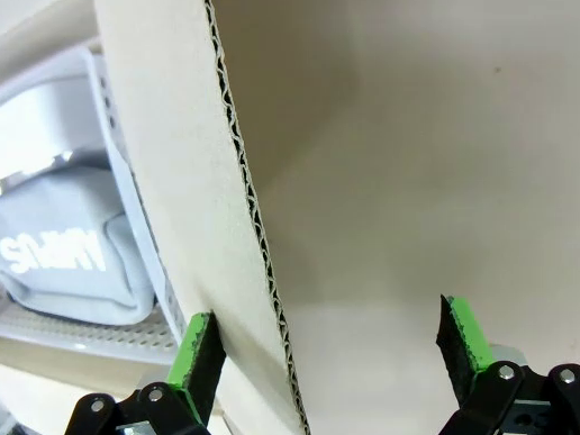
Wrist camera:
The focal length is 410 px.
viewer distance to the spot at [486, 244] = 25.6 cm.
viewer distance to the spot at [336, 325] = 31.5 cm.
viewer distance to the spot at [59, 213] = 26.4 cm.
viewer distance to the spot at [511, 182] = 23.5 cm.
